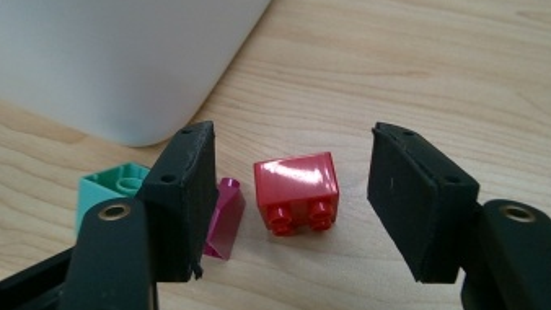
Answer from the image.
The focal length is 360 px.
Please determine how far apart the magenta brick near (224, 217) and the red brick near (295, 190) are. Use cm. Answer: ~3.1 cm
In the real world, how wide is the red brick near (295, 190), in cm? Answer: It measures about 3.0 cm.
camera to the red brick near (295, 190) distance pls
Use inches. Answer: Looks like 5.1 in.
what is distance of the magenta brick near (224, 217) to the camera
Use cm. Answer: I'd say 13.7 cm.
